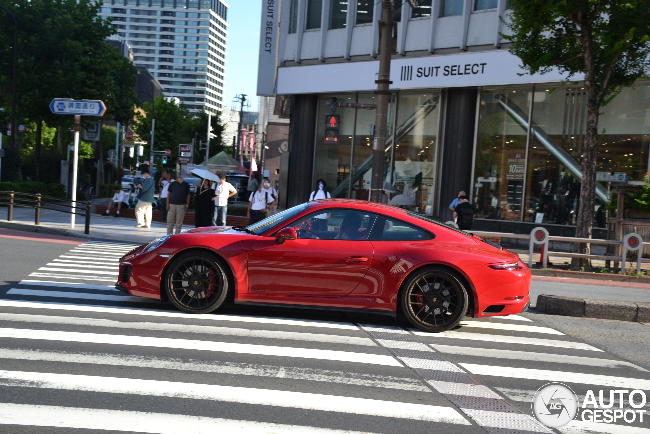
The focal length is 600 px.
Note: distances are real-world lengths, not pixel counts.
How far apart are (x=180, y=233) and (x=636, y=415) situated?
503cm

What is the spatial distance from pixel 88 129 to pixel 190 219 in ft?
62.5

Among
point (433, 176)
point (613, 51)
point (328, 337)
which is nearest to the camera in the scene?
point (328, 337)

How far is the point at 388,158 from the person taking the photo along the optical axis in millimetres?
24641

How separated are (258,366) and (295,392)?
0.70m

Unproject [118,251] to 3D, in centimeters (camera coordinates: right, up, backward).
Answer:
(-484, -80, -1407)

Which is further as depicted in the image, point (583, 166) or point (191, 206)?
point (191, 206)

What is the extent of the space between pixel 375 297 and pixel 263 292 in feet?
4.16

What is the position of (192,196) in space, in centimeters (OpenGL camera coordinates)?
(-686, 106, -3095)

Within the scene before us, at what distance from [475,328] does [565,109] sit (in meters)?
15.7

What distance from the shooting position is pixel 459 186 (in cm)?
2220

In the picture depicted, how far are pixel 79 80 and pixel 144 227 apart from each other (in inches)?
647

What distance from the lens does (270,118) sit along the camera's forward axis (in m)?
53.5

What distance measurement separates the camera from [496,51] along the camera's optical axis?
2058cm

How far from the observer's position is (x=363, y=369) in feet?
17.3

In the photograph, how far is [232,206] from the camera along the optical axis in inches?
1109

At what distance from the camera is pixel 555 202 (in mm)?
20562

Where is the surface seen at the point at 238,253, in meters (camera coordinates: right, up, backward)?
(-0.99, -0.41, -6.85)

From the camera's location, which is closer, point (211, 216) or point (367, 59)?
point (211, 216)

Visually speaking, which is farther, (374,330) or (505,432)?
(374,330)

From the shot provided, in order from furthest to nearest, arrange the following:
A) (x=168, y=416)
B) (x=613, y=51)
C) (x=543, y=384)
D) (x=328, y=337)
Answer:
(x=613, y=51)
(x=328, y=337)
(x=543, y=384)
(x=168, y=416)

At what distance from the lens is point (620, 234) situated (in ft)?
50.2

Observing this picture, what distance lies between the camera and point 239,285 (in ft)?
22.5
